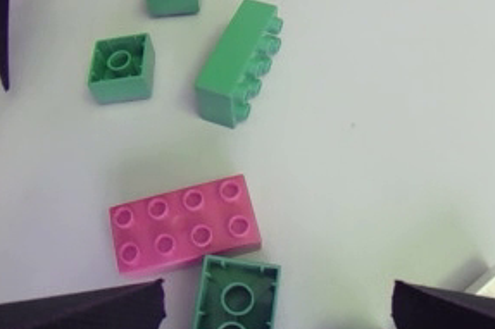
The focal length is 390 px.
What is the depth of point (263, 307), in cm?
15.4
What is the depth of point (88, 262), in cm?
17.1
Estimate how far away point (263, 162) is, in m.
0.194
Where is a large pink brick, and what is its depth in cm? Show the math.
Pixel: (185, 224)
Opposite edges: (174, 192), (191, 261)
Size in the image = sqrt((191 - 174)**2 + (261 - 192)**2) = 71 px
Actual size ~ 3.1 cm
Depth = focal length * actual size / size in the image = 390 * 3.1 / 71 = 17.0 cm
